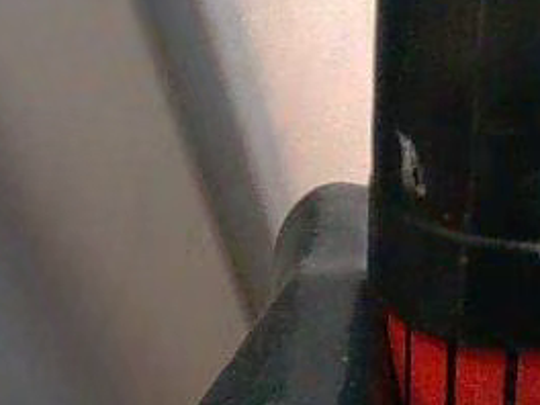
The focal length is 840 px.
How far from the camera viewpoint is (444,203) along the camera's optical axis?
2.41 inches

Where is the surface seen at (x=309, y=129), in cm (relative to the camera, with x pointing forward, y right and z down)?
(56.9, 2.7, -4.9)

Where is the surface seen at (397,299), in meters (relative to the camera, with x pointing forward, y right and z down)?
(0.068, 0.010, 0.008)

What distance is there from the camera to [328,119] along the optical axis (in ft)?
1.820

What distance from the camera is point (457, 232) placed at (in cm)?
6.1

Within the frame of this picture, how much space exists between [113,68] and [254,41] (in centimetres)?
13.3

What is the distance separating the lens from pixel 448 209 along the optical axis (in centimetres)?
6.1

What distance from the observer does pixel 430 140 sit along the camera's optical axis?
0.060 metres

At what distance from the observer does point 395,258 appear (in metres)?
0.066

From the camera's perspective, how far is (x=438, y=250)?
6.3 centimetres

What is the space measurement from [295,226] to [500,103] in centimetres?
3.8

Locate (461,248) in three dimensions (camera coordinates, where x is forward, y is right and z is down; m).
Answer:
(0.062, 0.014, 0.004)

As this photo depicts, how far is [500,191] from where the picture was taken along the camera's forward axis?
0.059m

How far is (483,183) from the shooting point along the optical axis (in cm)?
5.9
